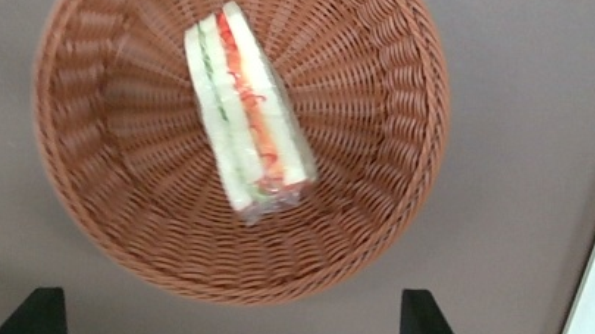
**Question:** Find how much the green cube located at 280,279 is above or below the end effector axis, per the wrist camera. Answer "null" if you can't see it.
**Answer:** null

